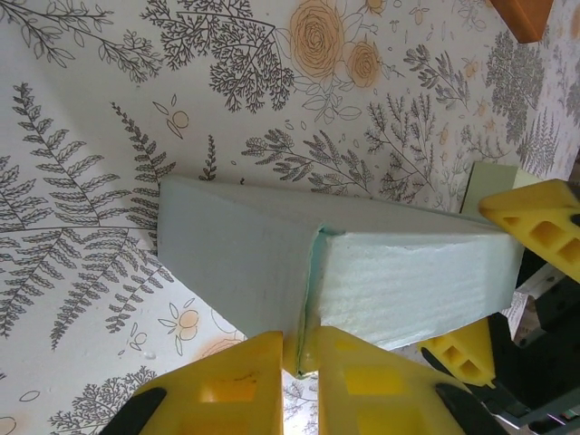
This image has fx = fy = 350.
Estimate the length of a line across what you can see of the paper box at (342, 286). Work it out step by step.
True size ≈ 16.6 cm
Edge pixels: (166, 266), (506, 306)
Size in pixels = √((506 - 166)² + (306 - 266)²) = 342 px
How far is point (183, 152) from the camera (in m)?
0.161
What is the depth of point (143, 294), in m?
0.164
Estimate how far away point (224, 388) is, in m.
0.072
